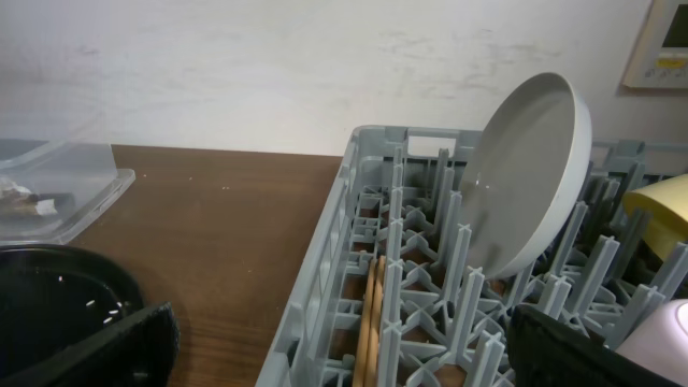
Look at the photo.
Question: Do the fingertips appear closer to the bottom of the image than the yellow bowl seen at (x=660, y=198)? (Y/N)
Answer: Y

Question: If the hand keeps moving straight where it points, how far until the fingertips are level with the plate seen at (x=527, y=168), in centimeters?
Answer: 22.8 centimeters

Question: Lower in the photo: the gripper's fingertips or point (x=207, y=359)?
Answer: Point (x=207, y=359)

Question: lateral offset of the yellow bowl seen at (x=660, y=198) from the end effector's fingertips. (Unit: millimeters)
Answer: Right 251 millimeters

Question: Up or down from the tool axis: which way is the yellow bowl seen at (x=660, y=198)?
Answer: Down

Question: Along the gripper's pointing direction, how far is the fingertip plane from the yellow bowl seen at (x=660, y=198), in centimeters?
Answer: 17.6 centimeters

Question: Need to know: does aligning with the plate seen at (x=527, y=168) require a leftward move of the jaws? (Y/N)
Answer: N

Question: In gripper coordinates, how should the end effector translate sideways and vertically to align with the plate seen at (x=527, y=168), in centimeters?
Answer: Right 16.9 centimeters; down 4.1 centimeters

